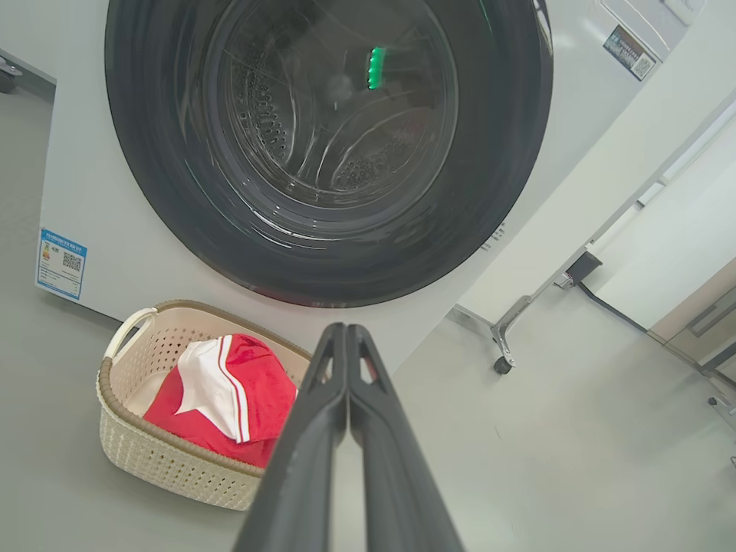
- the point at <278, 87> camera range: 46 centimetres.
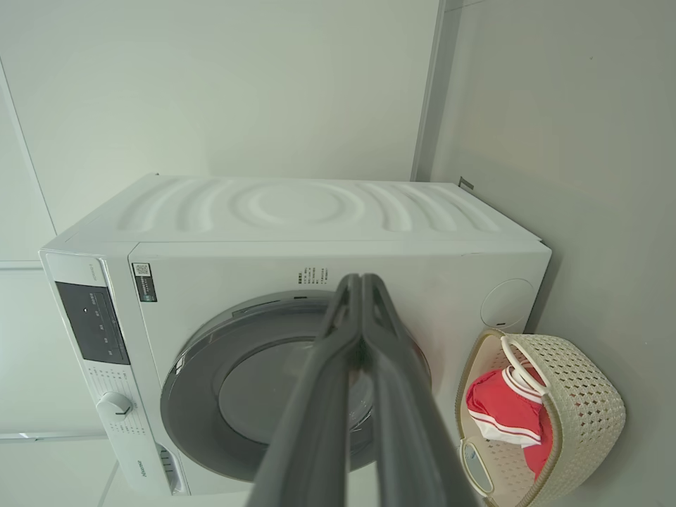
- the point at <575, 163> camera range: 56 centimetres.
